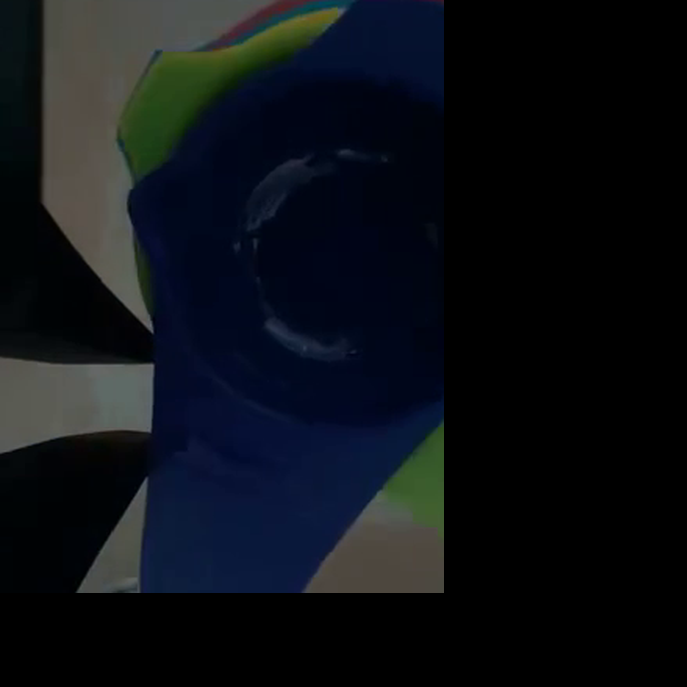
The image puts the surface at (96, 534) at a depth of 7.0 cm.
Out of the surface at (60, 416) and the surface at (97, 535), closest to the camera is the surface at (97, 535).
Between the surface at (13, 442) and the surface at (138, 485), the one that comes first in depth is the surface at (138, 485).
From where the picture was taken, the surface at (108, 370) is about 19.2 cm away.
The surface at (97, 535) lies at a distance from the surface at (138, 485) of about 1.7 cm.
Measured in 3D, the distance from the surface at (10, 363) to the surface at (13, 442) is 3.7 cm.
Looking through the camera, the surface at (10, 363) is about 20.6 cm away.
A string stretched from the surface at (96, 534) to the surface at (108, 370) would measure 12.5 cm.
